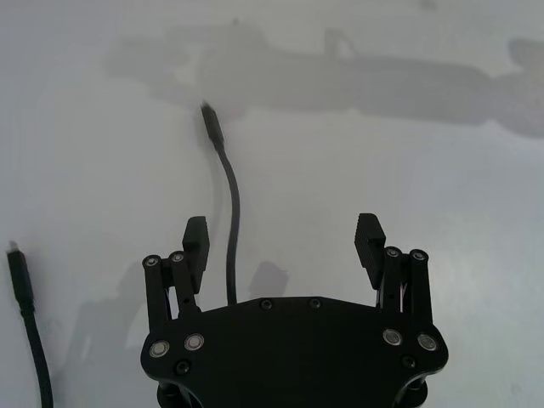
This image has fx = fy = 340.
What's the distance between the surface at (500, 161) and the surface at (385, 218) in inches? 5.8 inches.
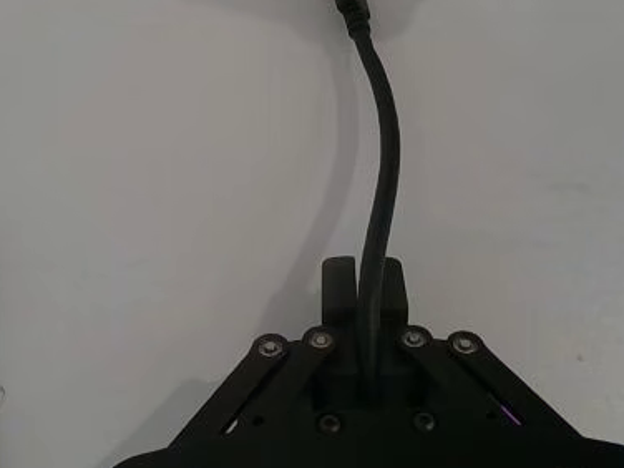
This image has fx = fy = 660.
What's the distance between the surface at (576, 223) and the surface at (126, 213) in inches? 5.0 inches.
